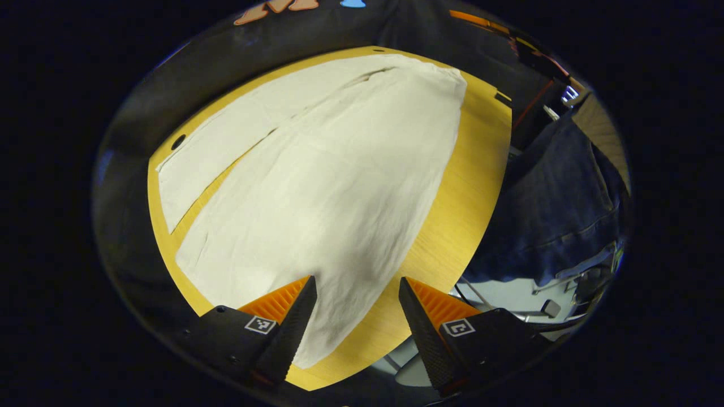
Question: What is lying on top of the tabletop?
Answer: White cloth is spread out on the tabletop.

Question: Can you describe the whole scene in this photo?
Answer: A wide-angle, rounded view looks down at a yellow wood-toned table covered largely by white fabric. Two black and orange gripper fingers with square markers reach in from the bottom. Dark blue fabric that looks like clothing is at the right, and the surroundings are dark.

Question: Distance to pixel (x=224, y=153) exceeds distance to pixel (x=439, y=320) by how much? Use cm. Leave out the unit.
Answer: 13.2

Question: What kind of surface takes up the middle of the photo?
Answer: It is a yellow, light wood-toned tabletop.

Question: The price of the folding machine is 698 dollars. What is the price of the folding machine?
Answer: The folding machine costs 698 dollars.

